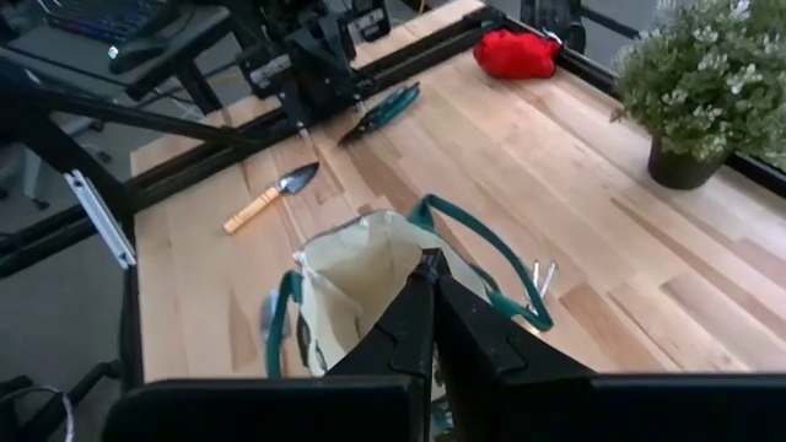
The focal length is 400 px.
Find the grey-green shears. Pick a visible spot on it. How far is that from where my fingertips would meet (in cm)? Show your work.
Where the fingertips would meet: pixel (438, 288), depth ~ 10.9 cm
Grey-green shears: pixel (382, 109), depth ~ 65.9 cm
Forward = object depth - fingertip depth = 65.9 - 10.9 = 55.0 cm
Right of the fingertips ~ -3.9 cm
Down from the fingertips ~ -20.3 cm
Distance = sqrt(forward**2 + right**2 + down**2) = sqrt(55.0**2 + (-3.9)**2 + (-20.3)**2) = 58.8 cm
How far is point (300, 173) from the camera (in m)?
0.624
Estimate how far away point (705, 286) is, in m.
0.396
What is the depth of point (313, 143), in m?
0.669
